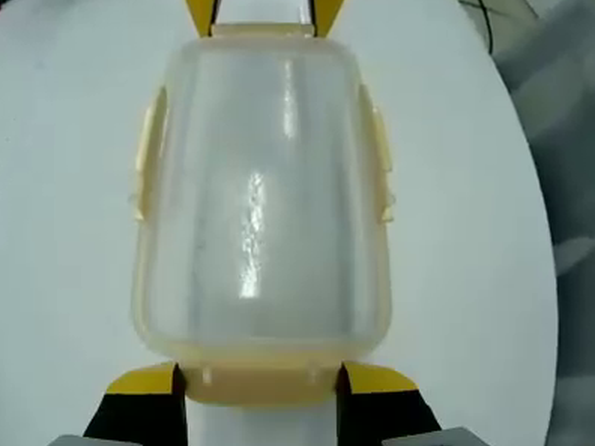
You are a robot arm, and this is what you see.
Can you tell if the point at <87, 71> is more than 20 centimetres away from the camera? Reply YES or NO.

YES

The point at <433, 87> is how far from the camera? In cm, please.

around 28.2 centimetres

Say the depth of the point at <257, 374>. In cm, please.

around 10.7 centimetres

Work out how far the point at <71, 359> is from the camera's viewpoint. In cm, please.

around 19.3 centimetres

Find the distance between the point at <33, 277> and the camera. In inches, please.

around 8.3 inches

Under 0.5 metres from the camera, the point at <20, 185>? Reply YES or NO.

YES

